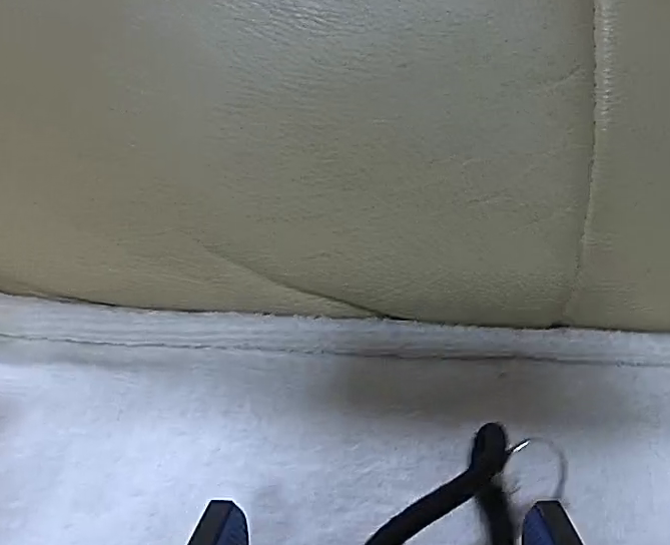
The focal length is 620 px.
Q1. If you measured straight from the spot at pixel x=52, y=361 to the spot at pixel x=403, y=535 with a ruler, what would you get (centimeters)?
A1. 11.3

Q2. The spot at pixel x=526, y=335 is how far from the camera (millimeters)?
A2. 173

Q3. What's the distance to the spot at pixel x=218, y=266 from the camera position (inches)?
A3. 6.8

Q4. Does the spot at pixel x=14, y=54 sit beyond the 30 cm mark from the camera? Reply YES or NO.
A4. NO.

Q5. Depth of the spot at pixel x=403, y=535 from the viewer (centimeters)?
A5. 12.6

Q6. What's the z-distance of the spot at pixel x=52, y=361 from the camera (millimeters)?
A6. 168

